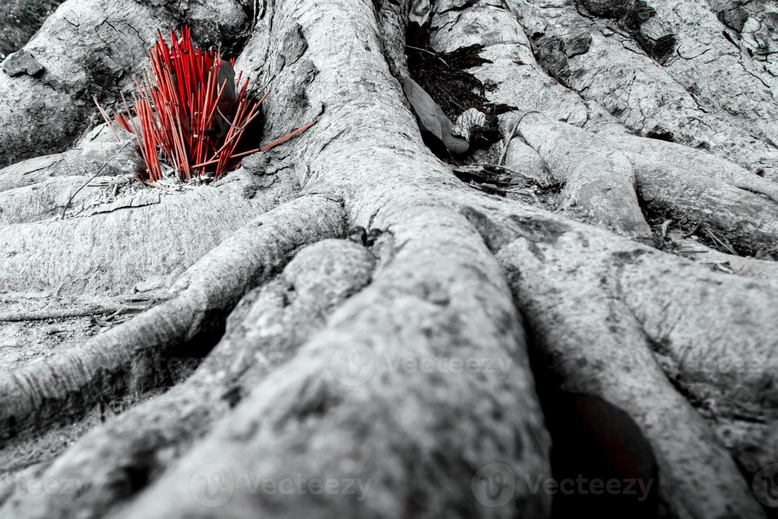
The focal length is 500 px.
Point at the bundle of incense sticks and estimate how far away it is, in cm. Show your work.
Pixel: (190, 110)
Edges: (149, 53), (238, 165)
Size in the image = sqrt((238 - 149)**2 + (165 - 53)**2) = 143 px
True size ~ 16.6 cm
Depth = focal length * true size / size in the image = 500 * 16.6 / 143 = 58.0 cm
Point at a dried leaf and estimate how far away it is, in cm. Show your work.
Pixel: (423, 107)
Edges: (405, 77), (442, 139)
Size in the image = sqrt((442 - 405)**2 + (139 - 77)**2) = 72 px
True size ~ 10.2 cm
Depth = focal length * true size / size in the image = 500 * 10.2 / 72 = 70.8 cm
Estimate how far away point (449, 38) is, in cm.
96.0
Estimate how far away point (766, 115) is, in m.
0.765
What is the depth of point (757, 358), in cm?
28.7
